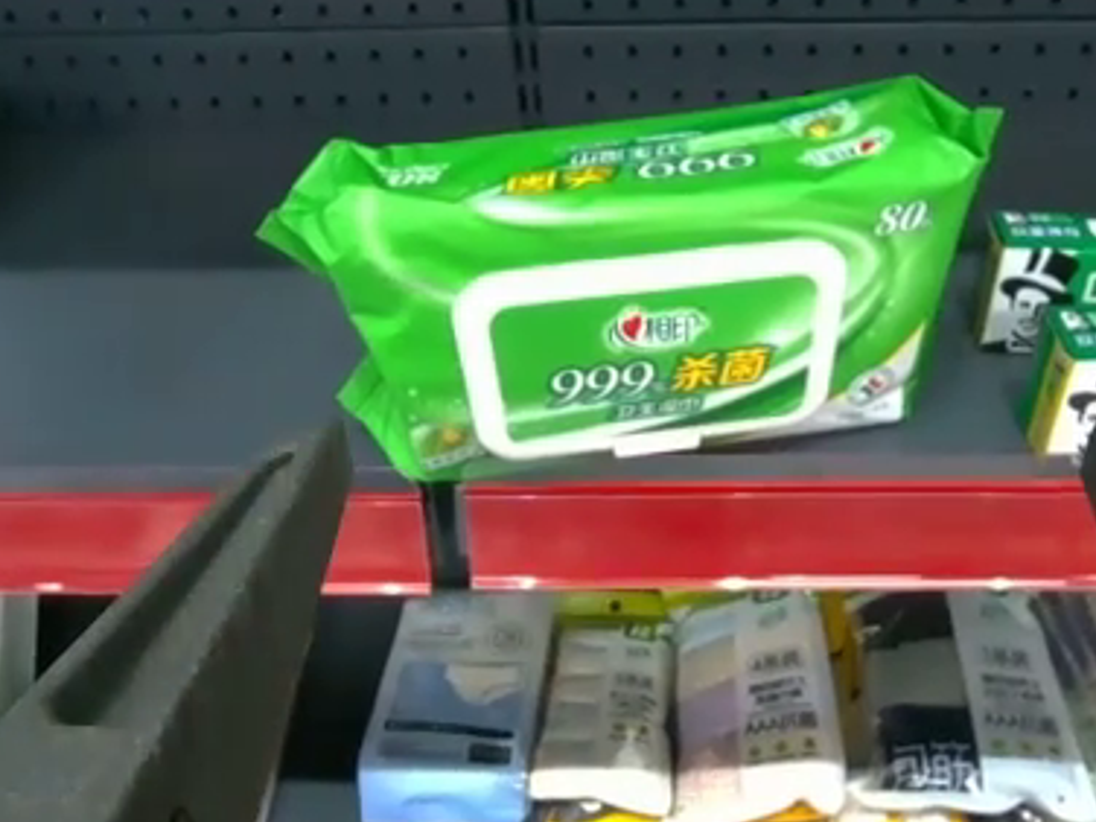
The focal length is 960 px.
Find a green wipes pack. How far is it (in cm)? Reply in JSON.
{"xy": [636, 287], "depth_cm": 29.2}
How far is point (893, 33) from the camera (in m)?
0.528
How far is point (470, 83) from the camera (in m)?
0.543
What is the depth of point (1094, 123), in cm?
55.8
